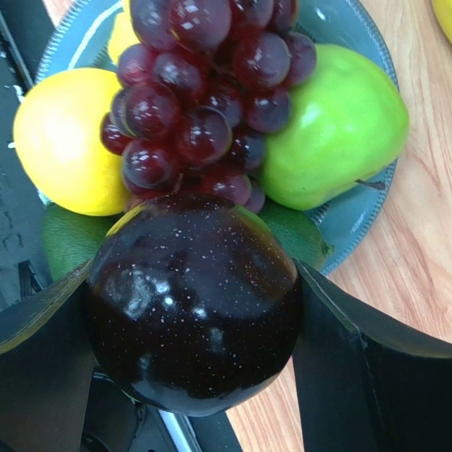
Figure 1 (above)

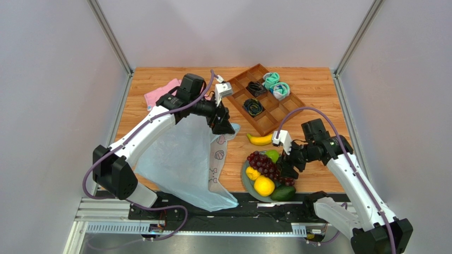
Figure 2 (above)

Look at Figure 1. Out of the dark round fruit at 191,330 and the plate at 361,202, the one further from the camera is the plate.
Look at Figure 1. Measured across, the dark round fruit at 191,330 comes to 0.06 metres.
